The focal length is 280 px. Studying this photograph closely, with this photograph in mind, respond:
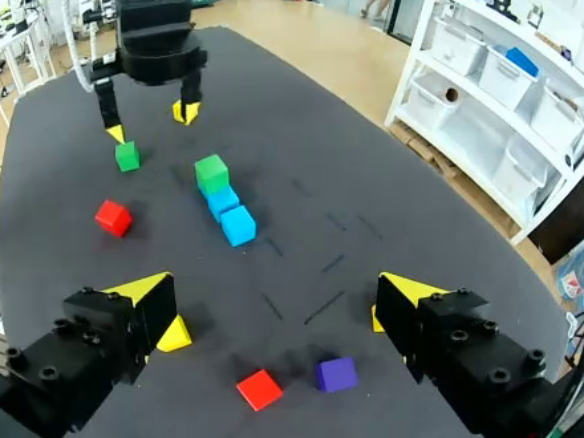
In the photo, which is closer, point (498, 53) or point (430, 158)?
point (498, 53)

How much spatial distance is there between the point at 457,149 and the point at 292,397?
1566 mm

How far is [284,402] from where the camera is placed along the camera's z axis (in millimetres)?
232

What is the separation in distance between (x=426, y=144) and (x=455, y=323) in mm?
1750

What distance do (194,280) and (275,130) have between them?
0.891 feet

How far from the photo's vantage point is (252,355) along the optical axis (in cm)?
25.6

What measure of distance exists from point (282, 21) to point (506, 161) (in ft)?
8.650

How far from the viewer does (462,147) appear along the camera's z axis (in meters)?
1.371

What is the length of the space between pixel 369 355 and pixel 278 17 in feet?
11.000

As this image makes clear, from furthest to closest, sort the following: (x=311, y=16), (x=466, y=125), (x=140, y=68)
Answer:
1. (x=311, y=16)
2. (x=466, y=125)
3. (x=140, y=68)

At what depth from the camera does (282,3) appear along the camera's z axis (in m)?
2.961

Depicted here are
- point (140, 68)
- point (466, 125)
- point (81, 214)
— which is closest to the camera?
point (140, 68)

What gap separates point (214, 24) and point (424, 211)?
9.672 feet

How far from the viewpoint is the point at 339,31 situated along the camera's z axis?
8.342 ft

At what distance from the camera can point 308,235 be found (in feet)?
1.118

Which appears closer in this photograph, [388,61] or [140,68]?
[140,68]

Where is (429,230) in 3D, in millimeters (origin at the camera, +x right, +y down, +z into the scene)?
(193, 21, 363)

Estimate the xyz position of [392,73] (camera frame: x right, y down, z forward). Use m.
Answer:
(0.901, -1.255, 2.123)

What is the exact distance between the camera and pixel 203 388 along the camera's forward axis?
230 millimetres

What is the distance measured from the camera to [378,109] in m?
1.777

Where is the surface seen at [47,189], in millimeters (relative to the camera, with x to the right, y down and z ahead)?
(-388, -30, 318)

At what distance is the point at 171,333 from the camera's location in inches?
8.96

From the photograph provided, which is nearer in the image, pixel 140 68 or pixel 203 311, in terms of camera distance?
pixel 140 68
